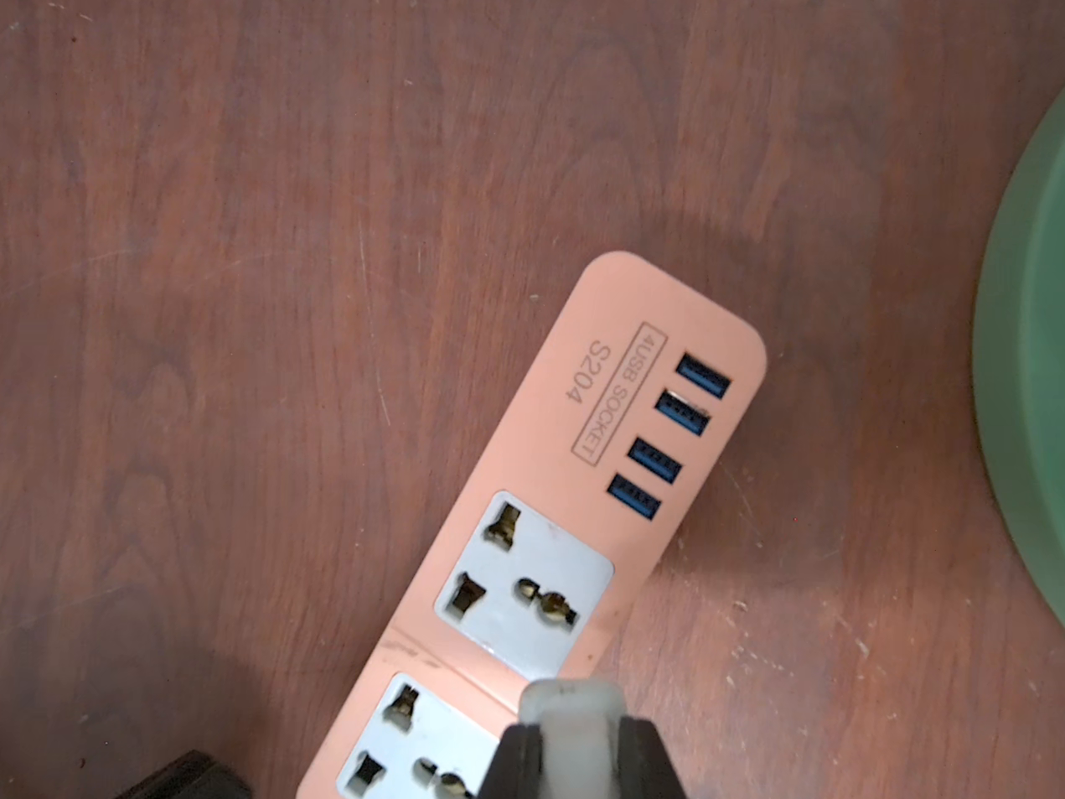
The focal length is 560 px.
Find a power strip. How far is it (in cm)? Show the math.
Position in the image: (640, 385)
Endpoints: (437, 536), (612, 636)
Apparent span = sqrt((612 - 437)^2 + (636 - 536)^2) = 202 px
True span: about 5.2 cm
Depth = focal length * true span / apparent span = 560 * 5.2 / 202 = 14.4 cm
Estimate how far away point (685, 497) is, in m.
0.142
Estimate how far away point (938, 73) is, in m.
0.159
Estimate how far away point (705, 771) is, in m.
0.164
